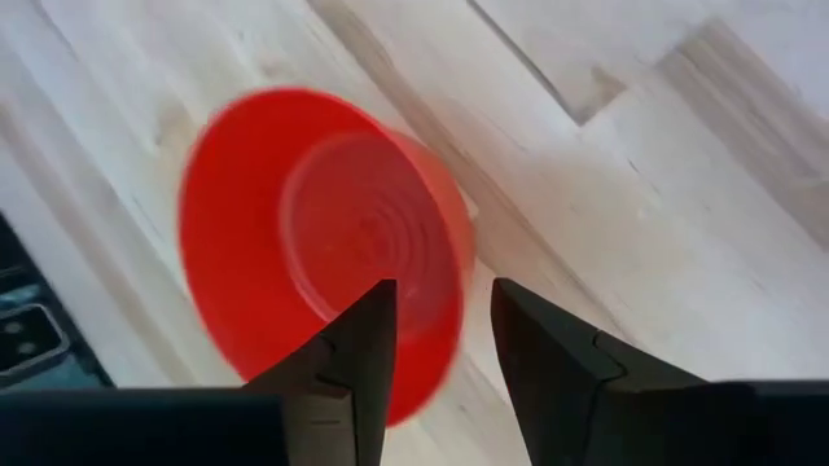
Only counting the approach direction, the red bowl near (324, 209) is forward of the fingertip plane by 7.3 centimetres.
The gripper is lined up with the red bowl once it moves 4.8 centimetres to the left and 0.3 centimetres up.
